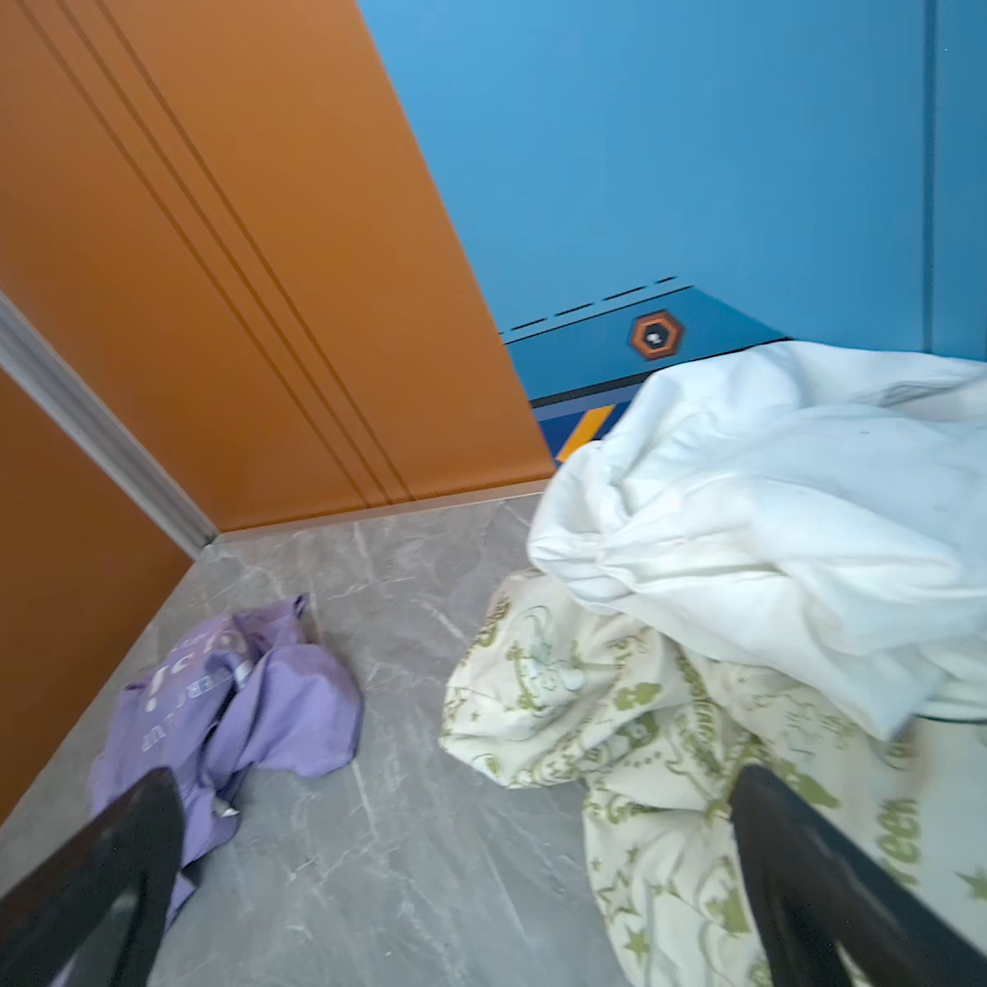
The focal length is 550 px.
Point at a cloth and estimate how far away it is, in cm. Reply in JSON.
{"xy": [247, 697], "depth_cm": 47.7}
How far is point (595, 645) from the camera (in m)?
0.333
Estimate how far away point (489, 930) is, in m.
0.321
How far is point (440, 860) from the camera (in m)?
0.362
